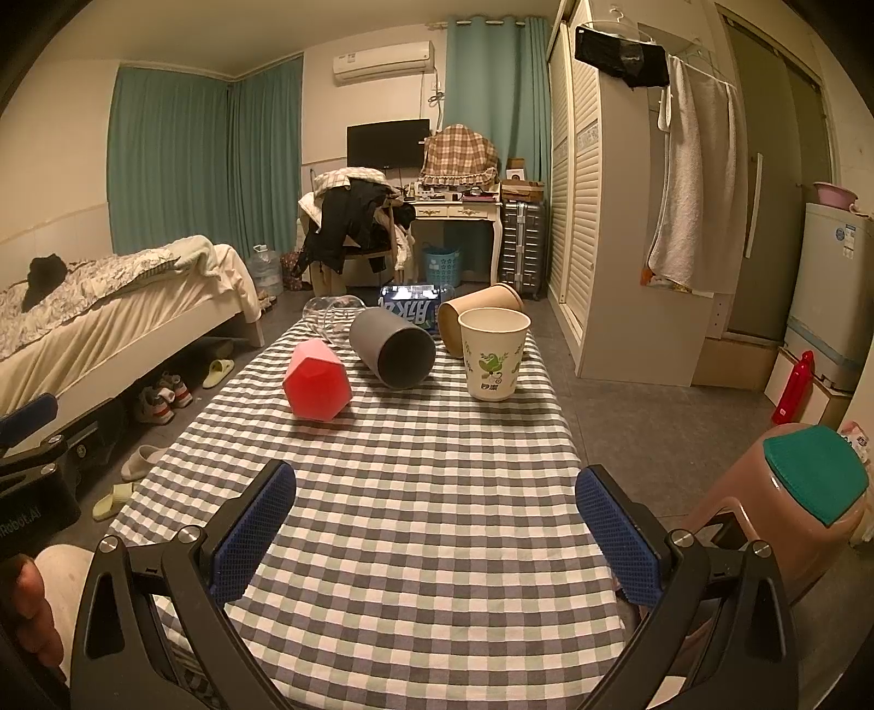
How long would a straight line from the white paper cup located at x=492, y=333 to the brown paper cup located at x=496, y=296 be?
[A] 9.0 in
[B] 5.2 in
B

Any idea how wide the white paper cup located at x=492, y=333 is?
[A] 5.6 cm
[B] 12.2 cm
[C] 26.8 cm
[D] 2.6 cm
A

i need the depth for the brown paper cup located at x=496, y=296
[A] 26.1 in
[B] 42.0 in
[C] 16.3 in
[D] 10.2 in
C

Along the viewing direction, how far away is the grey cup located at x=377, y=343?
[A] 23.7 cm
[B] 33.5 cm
B

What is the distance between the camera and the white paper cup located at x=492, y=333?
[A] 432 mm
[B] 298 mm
B

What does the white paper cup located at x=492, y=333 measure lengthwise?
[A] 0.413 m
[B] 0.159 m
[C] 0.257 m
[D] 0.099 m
D

